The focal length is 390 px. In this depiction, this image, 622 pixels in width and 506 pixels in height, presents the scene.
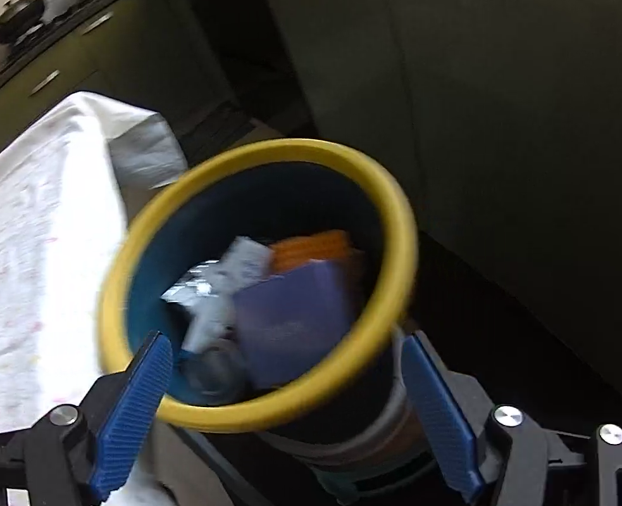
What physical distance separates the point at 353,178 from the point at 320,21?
54.2 centimetres

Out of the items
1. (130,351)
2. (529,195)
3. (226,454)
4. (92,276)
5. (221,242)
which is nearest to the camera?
(130,351)

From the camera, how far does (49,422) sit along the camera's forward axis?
0.209 ft

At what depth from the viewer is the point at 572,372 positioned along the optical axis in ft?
2.188

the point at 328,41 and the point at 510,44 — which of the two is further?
the point at 328,41

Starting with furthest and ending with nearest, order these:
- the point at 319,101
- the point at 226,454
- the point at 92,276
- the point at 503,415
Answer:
the point at 319,101 > the point at 226,454 > the point at 92,276 > the point at 503,415

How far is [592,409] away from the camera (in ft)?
1.990

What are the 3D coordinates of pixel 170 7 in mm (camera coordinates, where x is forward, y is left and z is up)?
(1303, 568, 1017)

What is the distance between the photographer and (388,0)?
0.476 m

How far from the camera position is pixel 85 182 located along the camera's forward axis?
0.330 m

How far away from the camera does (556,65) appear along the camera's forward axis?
330mm

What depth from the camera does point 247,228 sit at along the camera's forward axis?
14.16 inches

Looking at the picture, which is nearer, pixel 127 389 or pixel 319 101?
pixel 127 389

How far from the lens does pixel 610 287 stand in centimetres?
45.8

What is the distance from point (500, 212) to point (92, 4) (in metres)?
1.582

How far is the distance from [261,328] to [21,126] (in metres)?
1.614

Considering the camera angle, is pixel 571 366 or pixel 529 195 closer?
pixel 529 195

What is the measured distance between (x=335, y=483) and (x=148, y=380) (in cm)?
56.2

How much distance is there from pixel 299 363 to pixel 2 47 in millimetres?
2114

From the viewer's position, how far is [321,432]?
370mm

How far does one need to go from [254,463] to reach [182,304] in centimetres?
62.0

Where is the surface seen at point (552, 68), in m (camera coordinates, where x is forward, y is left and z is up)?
(0.338, -0.275, 0.202)

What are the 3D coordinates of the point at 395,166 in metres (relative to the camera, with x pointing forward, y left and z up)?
(0.833, -0.187, 0.190)
